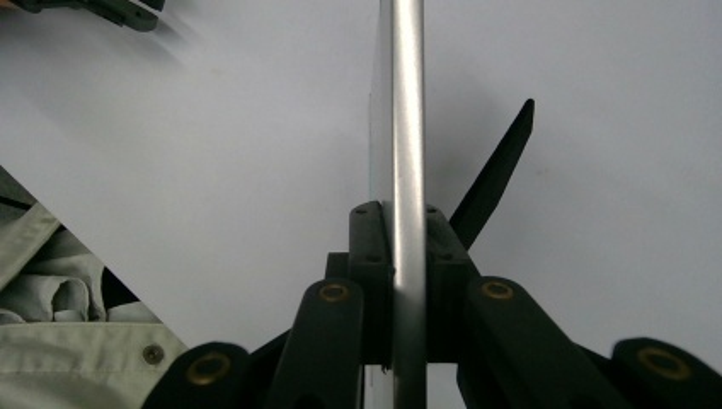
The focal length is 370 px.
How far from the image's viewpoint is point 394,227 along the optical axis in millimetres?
77

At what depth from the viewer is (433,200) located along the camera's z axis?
9.98 inches

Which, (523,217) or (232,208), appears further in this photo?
(232,208)

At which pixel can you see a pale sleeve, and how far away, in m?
(75,358), 0.297 m

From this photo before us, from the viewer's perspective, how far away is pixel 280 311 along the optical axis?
0.848 ft

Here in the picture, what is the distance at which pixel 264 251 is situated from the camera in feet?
0.866

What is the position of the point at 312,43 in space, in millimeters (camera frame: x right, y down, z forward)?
(-35, -119, 274)

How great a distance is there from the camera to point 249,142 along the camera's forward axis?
0.272 meters

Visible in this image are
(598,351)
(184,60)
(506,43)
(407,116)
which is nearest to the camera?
(407,116)

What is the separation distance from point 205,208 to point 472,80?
213mm

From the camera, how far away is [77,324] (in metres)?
0.307

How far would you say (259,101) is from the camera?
0.899 ft

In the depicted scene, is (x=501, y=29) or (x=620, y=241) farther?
(x=501, y=29)

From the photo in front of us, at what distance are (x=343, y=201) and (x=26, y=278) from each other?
1.019 feet

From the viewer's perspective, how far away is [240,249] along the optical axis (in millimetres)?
266

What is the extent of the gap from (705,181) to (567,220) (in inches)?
3.50

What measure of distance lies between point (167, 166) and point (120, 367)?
169 millimetres

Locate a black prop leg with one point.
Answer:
[498,171]

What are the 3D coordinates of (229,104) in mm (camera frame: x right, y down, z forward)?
(-98, -74, 277)
